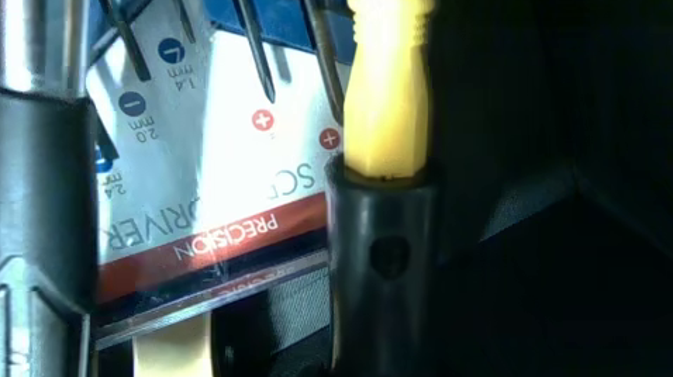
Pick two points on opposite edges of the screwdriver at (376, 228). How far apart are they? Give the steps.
Physical size ≈ 1.6 cm
Endpoints: (328, 228), (435, 229)
Apparent size = √((435 − 328)² + (229 − 228)²) = 107 px
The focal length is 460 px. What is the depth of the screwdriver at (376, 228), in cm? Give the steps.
Depth = focal length × physical size ÷ apparent size = 460 × 1.6 ÷ 107 = 6.9 cm
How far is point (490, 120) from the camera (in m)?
0.126
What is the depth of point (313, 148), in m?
0.084
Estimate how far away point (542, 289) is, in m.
0.126
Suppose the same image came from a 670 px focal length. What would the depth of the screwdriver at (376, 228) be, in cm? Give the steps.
Depth = focal length × physical size ÷ apparent size = 670 × 1.6 ÷ 107 = 10.0 cm
